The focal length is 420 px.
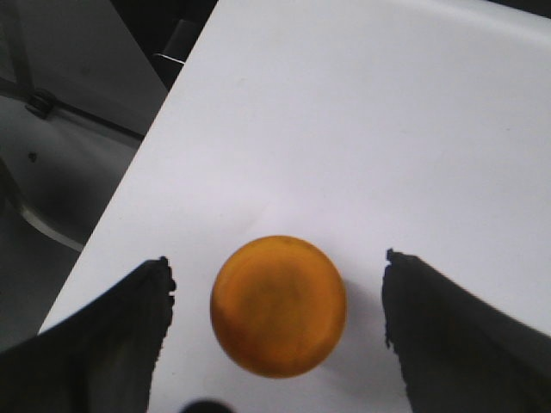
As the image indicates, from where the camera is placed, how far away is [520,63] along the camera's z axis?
21.4cm

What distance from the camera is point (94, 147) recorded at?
1.053 metres

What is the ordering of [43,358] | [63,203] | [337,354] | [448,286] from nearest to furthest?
[43,358]
[448,286]
[337,354]
[63,203]

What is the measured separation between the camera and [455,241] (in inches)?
7.52

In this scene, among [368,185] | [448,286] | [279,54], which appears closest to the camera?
[448,286]

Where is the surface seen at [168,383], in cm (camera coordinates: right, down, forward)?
(-4.6, 8.4, 18.3)

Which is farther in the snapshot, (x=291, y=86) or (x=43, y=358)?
(x=291, y=86)

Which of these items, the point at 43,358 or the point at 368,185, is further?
the point at 368,185

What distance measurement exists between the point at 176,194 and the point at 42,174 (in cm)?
98.6

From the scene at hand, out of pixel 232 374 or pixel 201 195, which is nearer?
pixel 232 374

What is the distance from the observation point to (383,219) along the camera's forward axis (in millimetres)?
196

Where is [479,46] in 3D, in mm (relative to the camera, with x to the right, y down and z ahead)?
(105, -73, 218)

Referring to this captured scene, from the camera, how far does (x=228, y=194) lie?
0.205 meters

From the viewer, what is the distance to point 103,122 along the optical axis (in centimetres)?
104.9

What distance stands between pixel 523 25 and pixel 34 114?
1141mm

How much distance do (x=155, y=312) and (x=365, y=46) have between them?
176mm

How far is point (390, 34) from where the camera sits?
22.4 cm

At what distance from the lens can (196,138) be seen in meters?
0.215

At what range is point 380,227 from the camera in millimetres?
195

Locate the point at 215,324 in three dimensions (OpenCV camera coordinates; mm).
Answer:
(-17, 38, 117)

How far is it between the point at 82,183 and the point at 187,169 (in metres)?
0.922

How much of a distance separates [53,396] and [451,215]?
17.5 centimetres

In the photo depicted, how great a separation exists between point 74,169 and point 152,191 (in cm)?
94.0
